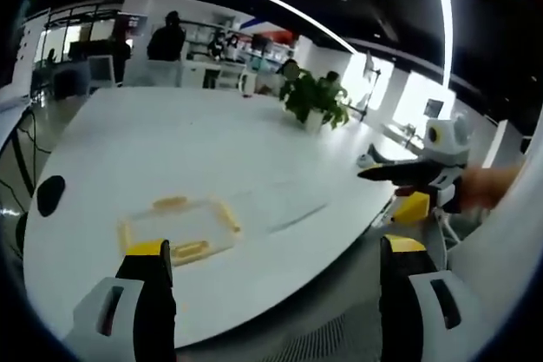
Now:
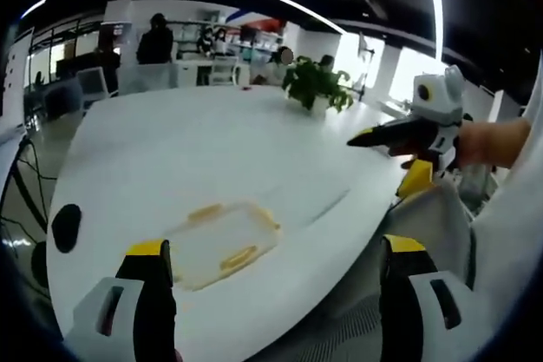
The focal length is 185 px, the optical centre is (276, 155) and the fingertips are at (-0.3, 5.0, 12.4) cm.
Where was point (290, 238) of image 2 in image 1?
[249, 242]
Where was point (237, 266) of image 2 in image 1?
[187, 257]
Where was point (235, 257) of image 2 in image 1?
[184, 247]
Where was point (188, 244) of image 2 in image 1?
[150, 229]
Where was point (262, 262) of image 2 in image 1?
[214, 260]
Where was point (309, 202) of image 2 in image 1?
[279, 211]
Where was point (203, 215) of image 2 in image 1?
[168, 205]
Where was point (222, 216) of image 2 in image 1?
[188, 210]
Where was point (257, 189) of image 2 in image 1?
[227, 191]
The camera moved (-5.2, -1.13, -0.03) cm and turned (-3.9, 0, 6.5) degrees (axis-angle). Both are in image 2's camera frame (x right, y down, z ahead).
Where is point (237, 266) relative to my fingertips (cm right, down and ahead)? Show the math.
Match in image 1: (187, 257)
Lens distortion: too large to triangulate
Depth ≈ 21.5 cm
Right of the camera ≈ -5.3 cm
Down from the camera ≈ 15.2 cm
Offset = (right, down, depth) - fingertips = (-5.3, 15.2, 21.5) - (-0.3, 5.0, 12.4) = (-5.0, 10.2, 9.1) cm
Between the fingers? no
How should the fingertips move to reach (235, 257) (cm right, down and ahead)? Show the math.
Match in image 1: (184, 247)
Lens distortion: too large to triangulate
Depth ≈ 21.0 cm
Right of the camera ≈ -5.3 cm
Down from the camera ≈ 13.4 cm
Offset = (right, down, depth) - fingertips = (-5.3, 13.4, 21.0) - (-0.3, 5.0, 12.4) = (-5.0, 8.4, 8.6) cm
Between the fingers? no
